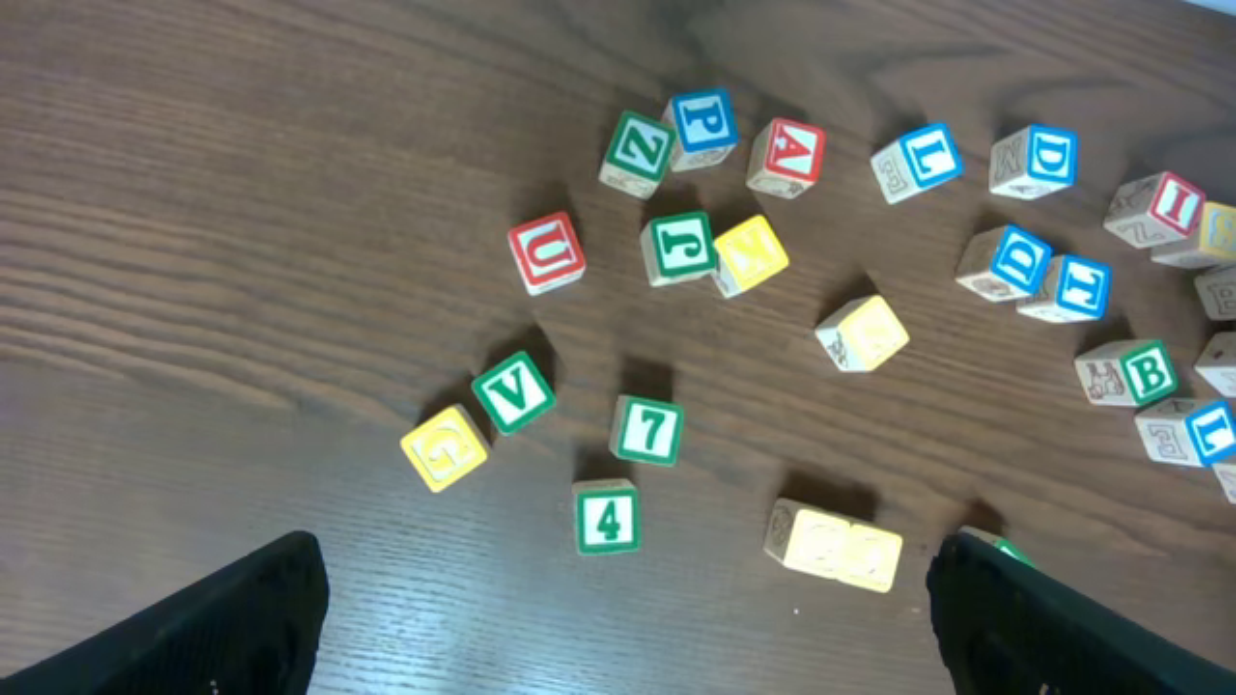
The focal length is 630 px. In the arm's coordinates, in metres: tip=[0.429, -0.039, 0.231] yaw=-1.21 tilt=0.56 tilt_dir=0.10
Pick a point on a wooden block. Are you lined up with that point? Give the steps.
Wooden block: at (445, 446)
Going straight down, the gripper lands at: (547, 446)
Error right in the picture ~ -0.048 m
Error up in the picture ~ 0.002 m
Picture right, in the arm's axes = (cos(yaw), sin(yaw)) = (cos(-1.21), sin(-1.21)) = (0.353, -0.936)
Picture up, in the arm's axes = (-sin(yaw), cos(yaw)) = (0.936, 0.353)
Move = error right * picture right + error up * picture up = -0.048 * (0.353, -0.936) + 0.002 * (0.936, 0.353) = (-0.015, 0.046) m
Target = tip + move = (0.429, -0.039) + (-0.015, 0.046) = (0.414, 0.007) m
Distance to move = sqrt((-0.015)**2 + 0.046**2) = 0.048 m
Lined up (within 0.02 m)? 0.048 >= 0.02, so no
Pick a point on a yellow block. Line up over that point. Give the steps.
Yellow block: at (754, 257)
Going straight down, the gripper lands at: (547, 446)
Error right in the picture ~ 0.101 m
Error up in the picture ~ 0.098 m
Picture right, in the arm's axes = (cos(yaw), sin(yaw)) = (cos(-1.21), sin(-1.21)) = (0.353, -0.936)
Picture up, in the arm's axes = (-sin(yaw), cos(yaw)) = (0.936, 0.353)
Move = error right * picture right + error up * picture up = 0.101 * (0.353, -0.936) + 0.098 * (0.936, 0.353) = (0.127, -0.060) m
Target = tip + move = (0.429, -0.039) + (0.127, -0.060) = (0.556, -0.099) m
Distance to move = sqrt(0.127**2 + (-0.060)**2) = 0.140 m
Already lined up (within 0.02 m)? 0.140 >= 0.02, so no
